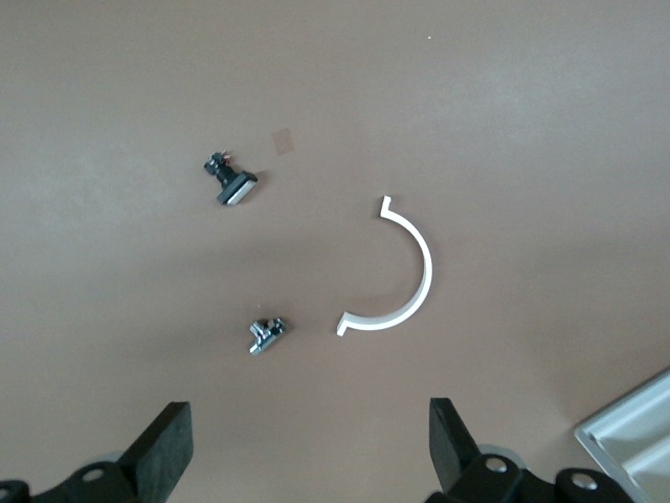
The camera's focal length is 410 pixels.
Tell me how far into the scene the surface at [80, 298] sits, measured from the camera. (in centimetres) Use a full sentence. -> From the viewpoint of this photo, the surface at [80, 298] is 58.1 centimetres away.
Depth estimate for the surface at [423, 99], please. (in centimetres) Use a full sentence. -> The surface at [423, 99] lies at roughly 49.5 centimetres from the camera.
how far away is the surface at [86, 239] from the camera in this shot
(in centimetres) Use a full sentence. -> In camera coordinates, the surface at [86, 239] has a depth of 56.3 centimetres.
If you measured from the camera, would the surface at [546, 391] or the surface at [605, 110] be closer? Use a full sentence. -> Measured from the camera, the closer of the surface at [546, 391] and the surface at [605, 110] is the surface at [605, 110].
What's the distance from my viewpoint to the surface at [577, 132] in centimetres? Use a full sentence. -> The surface at [577, 132] lies at roughly 49.0 centimetres from the camera.
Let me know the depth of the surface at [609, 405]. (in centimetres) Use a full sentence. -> Looking through the camera, the surface at [609, 405] is about 55.6 centimetres away.
